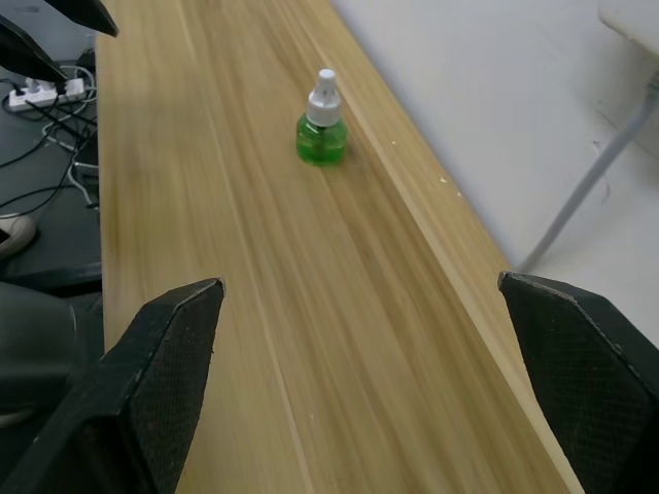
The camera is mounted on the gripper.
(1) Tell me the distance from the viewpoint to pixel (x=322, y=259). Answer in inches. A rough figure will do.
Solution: 13 inches
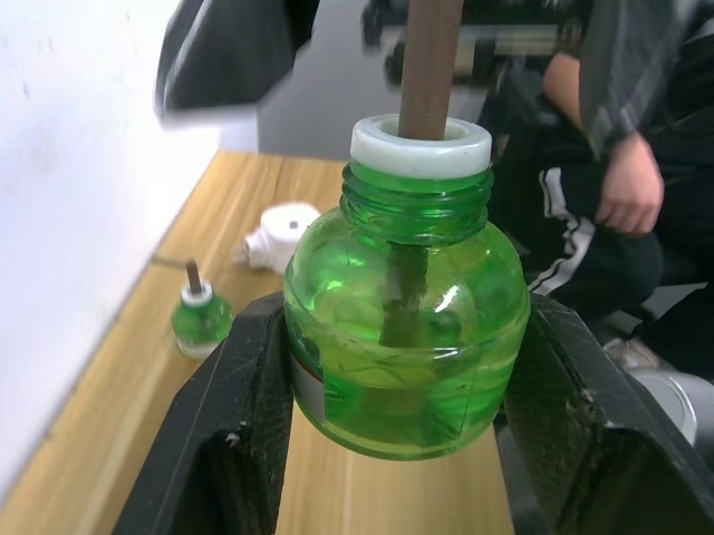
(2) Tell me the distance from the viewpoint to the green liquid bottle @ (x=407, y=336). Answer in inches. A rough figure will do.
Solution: 3 inches
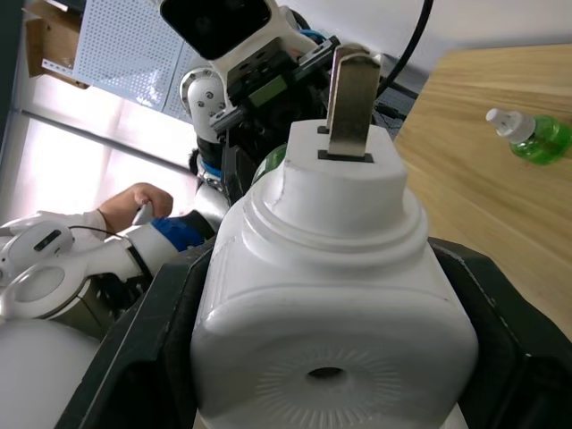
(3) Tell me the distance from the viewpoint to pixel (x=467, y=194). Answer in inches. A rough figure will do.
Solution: 19 inches
